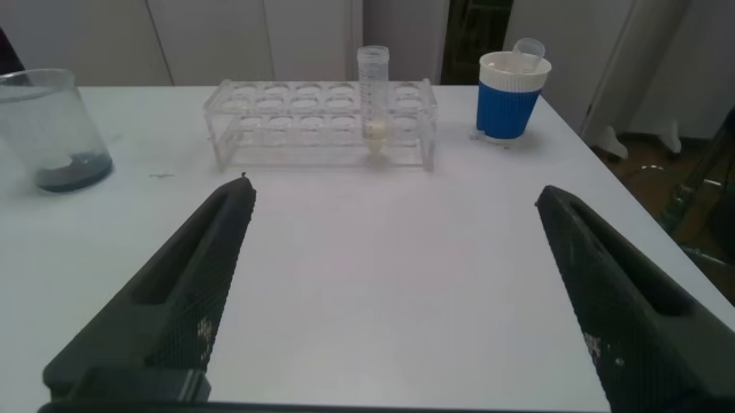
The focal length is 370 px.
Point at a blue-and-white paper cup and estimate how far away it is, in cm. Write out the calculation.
Position in the image: (509, 90)
Edge pixels: (510, 138), (516, 53)
Apparent span = sqrt((516 - 510)**2 + (138 - 53)**2) = 85 px
Physical span ~ 10.0 cm
Depth = focal length * physical span / apparent span = 370 * 10.0 / 85 = 43.5 cm
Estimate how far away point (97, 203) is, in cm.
37.0
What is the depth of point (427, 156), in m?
0.405
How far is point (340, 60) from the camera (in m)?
1.087
